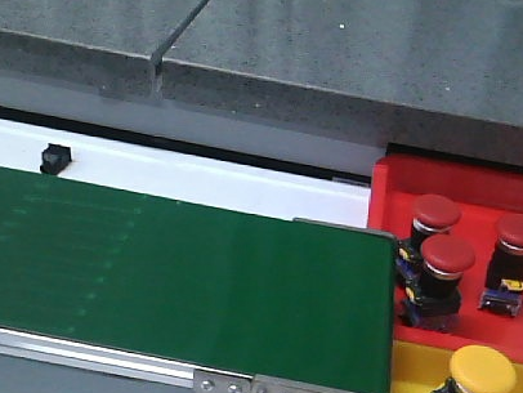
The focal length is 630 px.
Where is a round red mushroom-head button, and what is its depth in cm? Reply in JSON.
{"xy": [446, 254], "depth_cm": 43.7}
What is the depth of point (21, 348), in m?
0.36
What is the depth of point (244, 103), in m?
0.59
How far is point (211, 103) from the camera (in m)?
0.60
